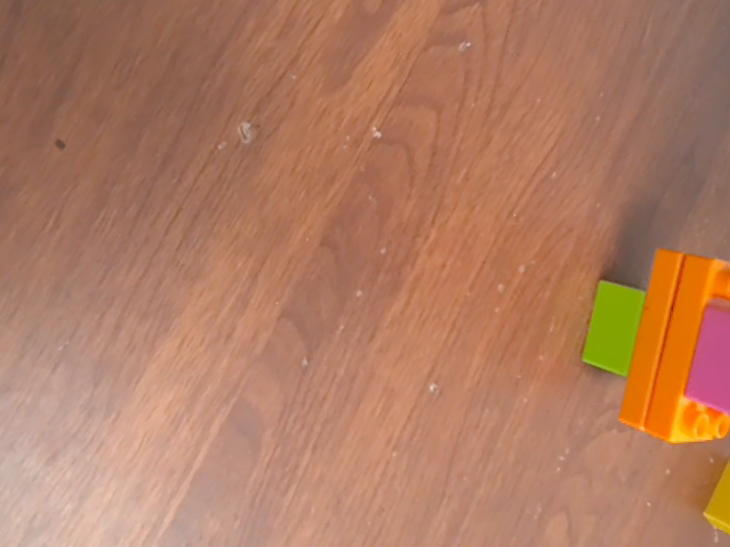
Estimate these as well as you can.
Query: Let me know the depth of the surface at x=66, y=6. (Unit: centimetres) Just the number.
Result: 14.3
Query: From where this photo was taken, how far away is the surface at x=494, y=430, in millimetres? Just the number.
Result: 269
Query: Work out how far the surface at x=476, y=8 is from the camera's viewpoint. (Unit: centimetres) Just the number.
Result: 22.3
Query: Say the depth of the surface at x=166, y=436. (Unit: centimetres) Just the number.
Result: 18.4
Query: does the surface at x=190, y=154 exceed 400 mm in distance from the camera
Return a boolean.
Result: False
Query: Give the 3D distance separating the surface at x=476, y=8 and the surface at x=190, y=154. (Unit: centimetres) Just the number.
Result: 11.0
